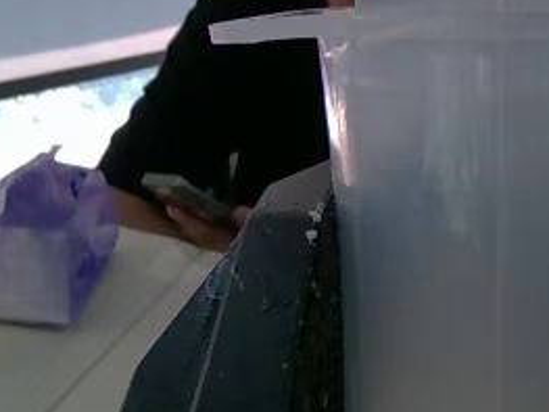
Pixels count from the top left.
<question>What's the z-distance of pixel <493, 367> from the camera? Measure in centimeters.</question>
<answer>around 7.8 cm</answer>
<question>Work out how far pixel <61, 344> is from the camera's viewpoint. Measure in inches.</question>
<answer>around 21.8 in</answer>
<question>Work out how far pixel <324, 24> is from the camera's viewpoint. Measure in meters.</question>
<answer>around 0.076 m</answer>
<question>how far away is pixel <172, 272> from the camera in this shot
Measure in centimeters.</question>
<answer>around 66.1 cm</answer>
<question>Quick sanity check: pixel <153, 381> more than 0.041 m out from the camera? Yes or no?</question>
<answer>yes</answer>
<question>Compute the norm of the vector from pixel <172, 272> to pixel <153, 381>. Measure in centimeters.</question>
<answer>around 59.7 cm</answer>
